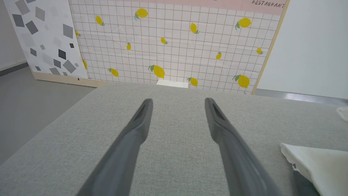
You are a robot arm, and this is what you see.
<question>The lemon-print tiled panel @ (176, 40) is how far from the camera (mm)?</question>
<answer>It's roughly 850 mm from the lens.</answer>
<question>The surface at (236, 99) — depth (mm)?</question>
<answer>Its depth is about 400 mm.</answer>
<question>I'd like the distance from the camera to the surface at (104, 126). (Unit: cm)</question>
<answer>Estimated at 28.4 cm.</answer>
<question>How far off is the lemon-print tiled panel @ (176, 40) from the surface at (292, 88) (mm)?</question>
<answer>Best guess: 1040 mm.</answer>
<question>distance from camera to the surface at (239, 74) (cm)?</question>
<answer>That's 90.3 cm.</answer>
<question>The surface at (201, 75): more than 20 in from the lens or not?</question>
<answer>Yes</answer>
